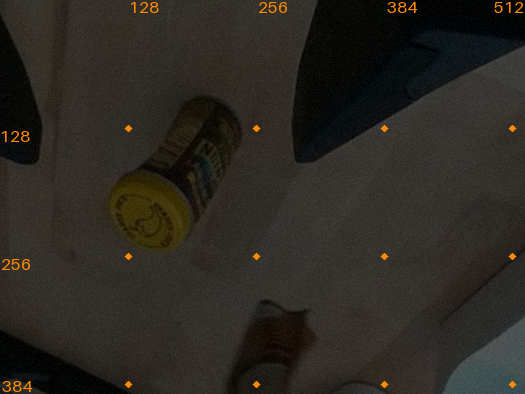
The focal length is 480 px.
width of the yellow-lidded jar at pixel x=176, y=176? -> ~4.4 cm
